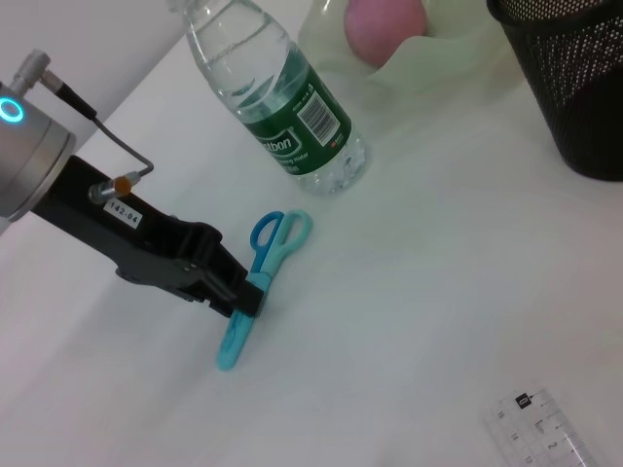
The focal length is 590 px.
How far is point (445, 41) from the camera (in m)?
0.362
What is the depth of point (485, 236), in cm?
32.4
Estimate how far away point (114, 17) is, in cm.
78.0
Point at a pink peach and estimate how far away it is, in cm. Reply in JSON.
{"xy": [383, 25], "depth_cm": 43.3}
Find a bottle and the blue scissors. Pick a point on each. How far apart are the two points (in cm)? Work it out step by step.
Bottle: at (281, 104), depth ~ 36.3 cm
Blue scissors: at (260, 278), depth ~ 40.0 cm
Gap across the image ~ 11.1 cm
Depth gap = 40.0 - 36.3 = 3.7 cm
Distance = sqrt(gap across the image**2 + depth gap**2) = sqrt(11.1**2 + 3.7**2) = 11.7 cm
